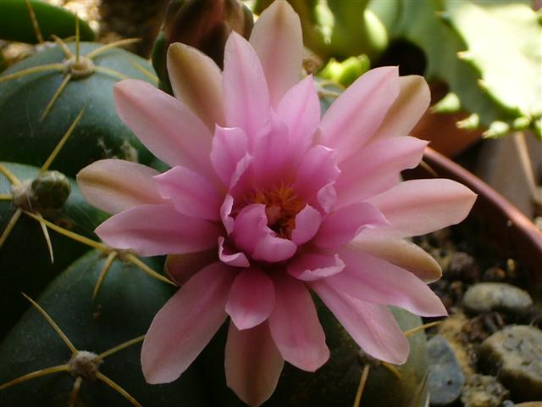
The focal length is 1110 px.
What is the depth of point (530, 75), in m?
0.236
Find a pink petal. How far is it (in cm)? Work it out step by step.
Location: (157, 231)
Edges: (96, 228), (218, 234)
Size in the image = √((218 − 96)² + (234 − 228)²) = 122 px
Real size ≈ 1.6 cm
Depth = focal length × real size ÷ size in the image = 1110 × 1.6 ÷ 122 = 14.6 cm
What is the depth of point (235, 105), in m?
0.148
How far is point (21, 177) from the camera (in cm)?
16.3
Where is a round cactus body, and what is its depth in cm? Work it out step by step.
Location: (335, 372)
Edges: (207, 377), (427, 369)
Size in the image = √((427 − 207)² + (377 − 369)²) = 220 px
Real size ≈ 3.2 cm
Depth = focal length × real size ÷ size in the image = 1110 × 3.2 ÷ 220 = 16.1 cm
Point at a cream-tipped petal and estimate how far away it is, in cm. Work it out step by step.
Location: (401, 255)
Edges: (356, 237), (441, 272)
Size in the image = √((441 − 356)² + (272 − 237)²) = 92 px
Real size ≈ 1.3 cm
Depth = focal length × real size ÷ size in the image = 1110 × 1.3 ÷ 92 = 15.7 cm
